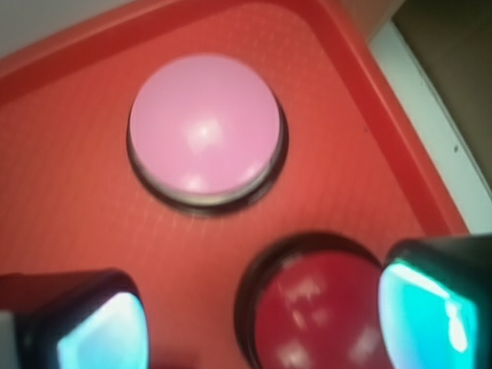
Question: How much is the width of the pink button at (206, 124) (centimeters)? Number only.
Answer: 7.1

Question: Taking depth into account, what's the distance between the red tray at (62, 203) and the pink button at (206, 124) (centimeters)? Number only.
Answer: 9.4

